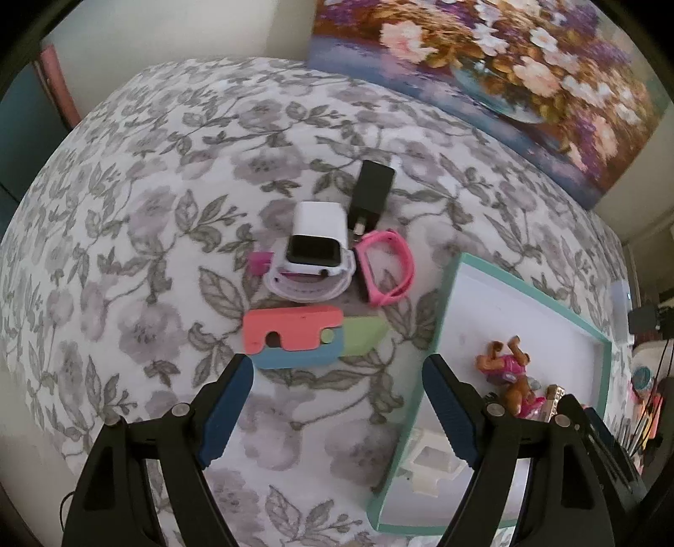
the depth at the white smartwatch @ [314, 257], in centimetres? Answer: 16.3
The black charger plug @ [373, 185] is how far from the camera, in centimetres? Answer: 19.9
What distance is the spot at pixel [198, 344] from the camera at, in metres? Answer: 0.181
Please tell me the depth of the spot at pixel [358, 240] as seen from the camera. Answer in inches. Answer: 8.2
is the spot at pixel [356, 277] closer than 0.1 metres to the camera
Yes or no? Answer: no
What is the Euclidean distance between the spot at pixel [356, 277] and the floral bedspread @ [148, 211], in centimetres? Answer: 22.7
